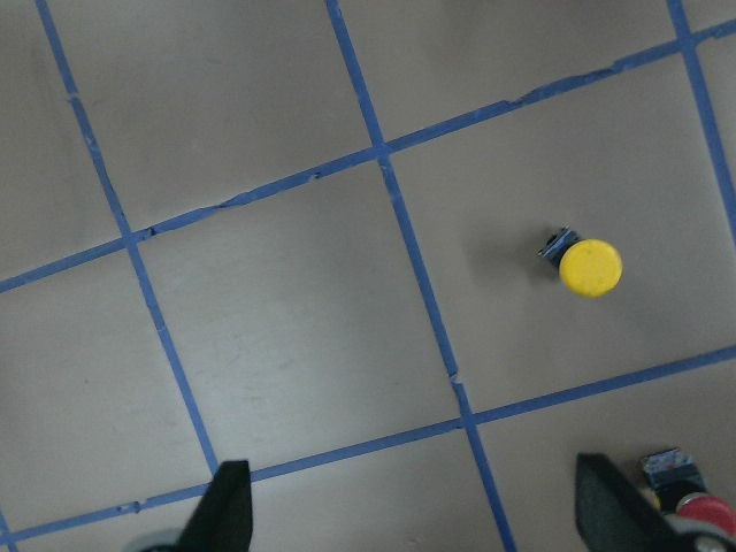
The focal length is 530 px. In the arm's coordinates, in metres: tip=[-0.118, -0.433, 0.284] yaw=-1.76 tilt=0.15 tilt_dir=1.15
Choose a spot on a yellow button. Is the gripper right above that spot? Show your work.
Yellow button: at (591, 267)
Spot straight below the gripper: (437, 318)
Gap right in the picture ≈ 0.103 m
Gap up in the picture ≈ 0.046 m
Picture right, in the arm's axes = (cos(yaw), sin(yaw)) = (cos(-1.76), sin(-1.76)) = (-0.188, -0.982)
Picture up, in the arm's axes = (-sin(yaw), cos(yaw)) = (0.982, -0.188)
Move = gap right × picture right + gap up × picture up = 0.103 × (-0.188, -0.982) + 0.046 × (0.982, -0.188) = (0.026, -0.110) m
Goal = tip + move = (-0.118, -0.433) + (0.026, -0.110) = (-0.092, -0.543) m
Distance to move = √(0.026² + (-0.110)²) = 0.113 m
Lined up (within 0.02 m)? 0.113 ≥ 0.02, so no
